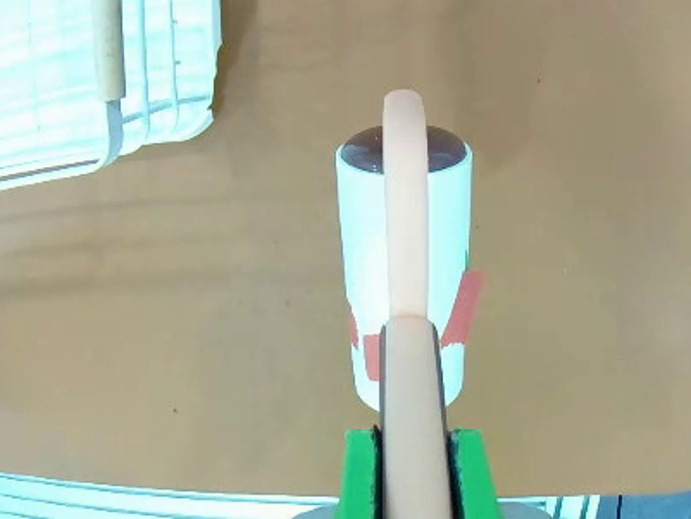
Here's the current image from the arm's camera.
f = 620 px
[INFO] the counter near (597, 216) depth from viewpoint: 390 millimeters
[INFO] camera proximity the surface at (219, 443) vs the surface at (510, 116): the surface at (510, 116)
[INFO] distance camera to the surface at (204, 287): 437 millimeters
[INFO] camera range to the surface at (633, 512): 1411 millimeters
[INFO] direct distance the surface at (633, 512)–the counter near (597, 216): 1358 millimeters
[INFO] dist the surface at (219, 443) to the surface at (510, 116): 328 millimeters
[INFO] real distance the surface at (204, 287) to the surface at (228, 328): 35 millimeters
